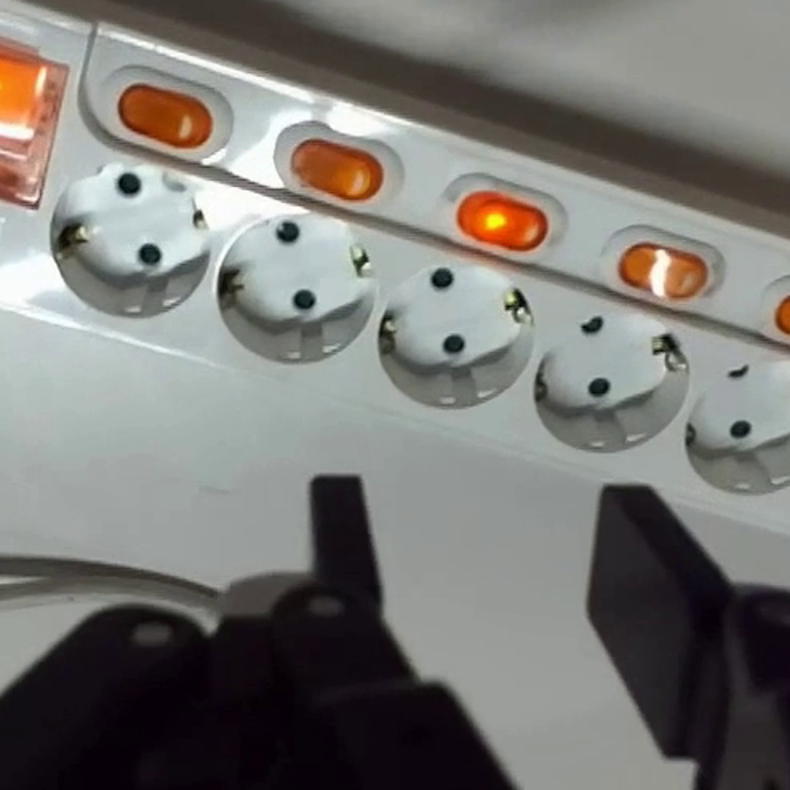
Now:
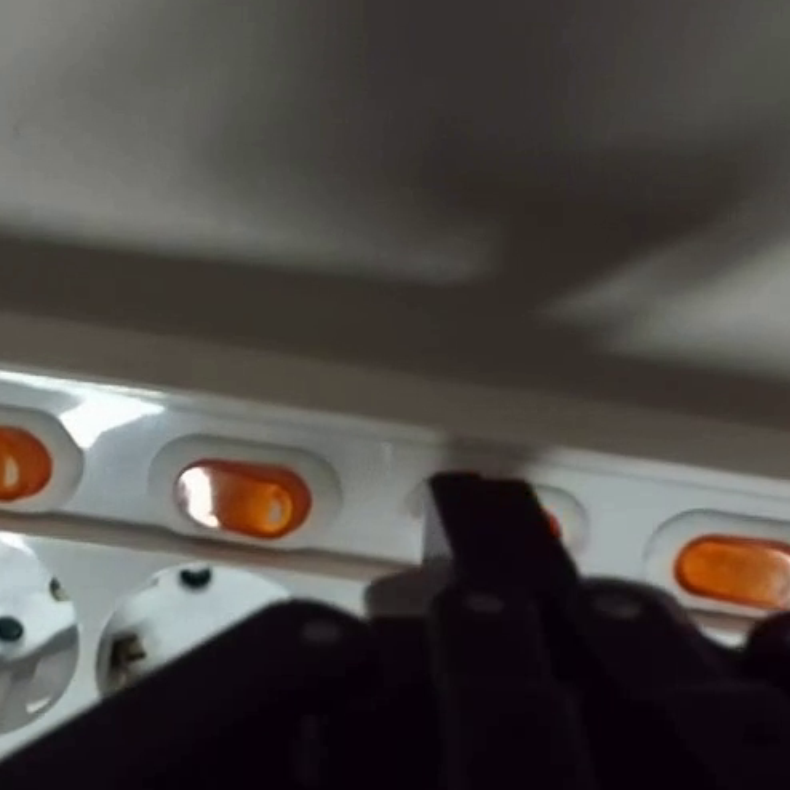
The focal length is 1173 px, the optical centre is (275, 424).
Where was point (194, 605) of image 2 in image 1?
[284, 255]
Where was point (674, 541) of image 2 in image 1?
[623, 244]
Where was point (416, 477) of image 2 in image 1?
[455, 173]
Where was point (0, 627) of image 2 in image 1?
[145, 252]
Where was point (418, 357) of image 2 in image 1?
[465, 102]
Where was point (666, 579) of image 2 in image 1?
[611, 271]
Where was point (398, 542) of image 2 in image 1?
[438, 217]
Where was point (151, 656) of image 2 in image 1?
[247, 289]
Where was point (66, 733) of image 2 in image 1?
on the gripper
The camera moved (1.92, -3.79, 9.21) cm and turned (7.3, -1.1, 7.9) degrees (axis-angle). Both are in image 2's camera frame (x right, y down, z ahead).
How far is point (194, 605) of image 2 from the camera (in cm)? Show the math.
Same point in image 1: (284, 255)
Lens distortion: small
With the camera's turn undone = (284, 255) rotated by (-7.3, 1.1, -7.9) degrees = (293, 404)
Shift in y = 404 − 605 = -201 px
Pixels from centre = 404 − 424 = -20 px
Depth = (focal length × move down − pixels from centre × move ahead) ÷ shift = (1173 × (-3.79) − (-20) × 9.21) ÷ (-201) = (-4445.67 − (-184.2)) ÷ (-201) = -4261.47 ÷ (-201) = 21.2 cm
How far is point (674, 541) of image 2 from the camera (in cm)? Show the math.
Same point in image 1: (623, 244)
Lens distortion: small
With the camera's turn undone = (623, 244) rotated by (-7.3, 1.1, -7.9) degrees = (625, 347)
Shift in y = 347 − 541 = -194 px
Pixels from centre = 347 − 424 = -77 px
Depth = (focal length × move down − pixels from centre × move ahead) ÷ shift = (1173 × (-3.79) − (-77) × 9.21) ÷ (-194) = (-4445.67 − (-709.17)) ÷ (-194) = -3736.5 ÷ (-194) = 19.3 cm
